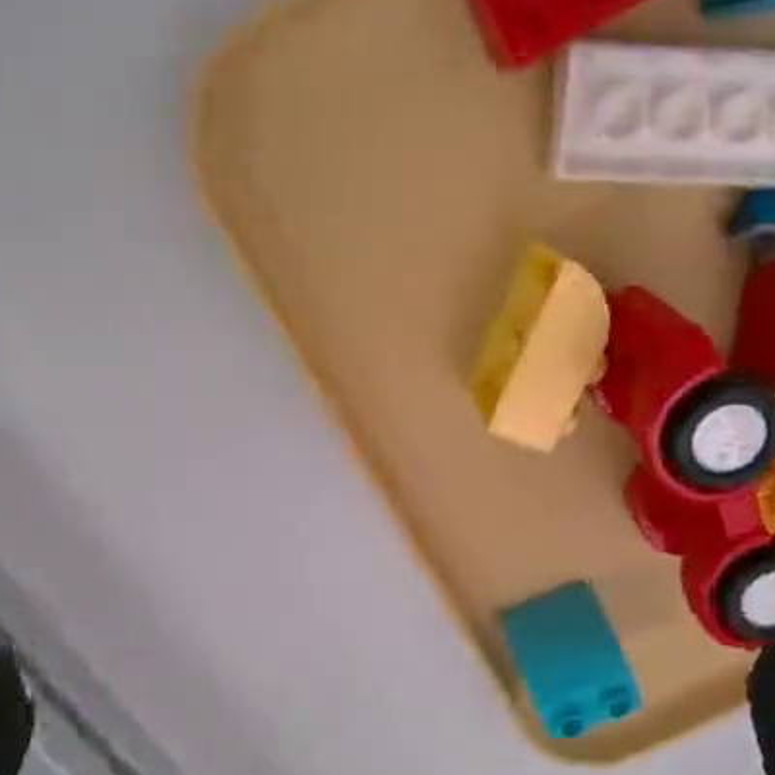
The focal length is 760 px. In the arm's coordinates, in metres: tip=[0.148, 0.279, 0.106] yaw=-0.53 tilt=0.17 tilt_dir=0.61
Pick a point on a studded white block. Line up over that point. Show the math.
Studded white block: at (741, 117)
Spot straight below the gripper: (357, 383)
Offset right in the picture ≈ 0.101 m
Offset up in the picture ≈ 0.074 m
Picture right, in the arm's axes = (cos(yaw), sin(yaw)) = (cos(-0.53), sin(-0.53)) = (0.863, -0.506)
Picture up, in the arm's axes = (-sin(yaw), cos(yaw)) = (0.506, 0.863)
Move = offset right · picture right + offset up · picture up = 0.101 · (0.863, -0.506) + 0.074 · (0.506, 0.863) = (0.125, 0.013) m
New position = tip + move = (0.148, 0.279) + (0.125, 0.013) = (0.273, 0.292) m
Length of the move = √(0.125² + 0.013²) = 0.126 m
Lined up to begin with (within 0.02 m)? 0.126 ≥ 0.02, so no
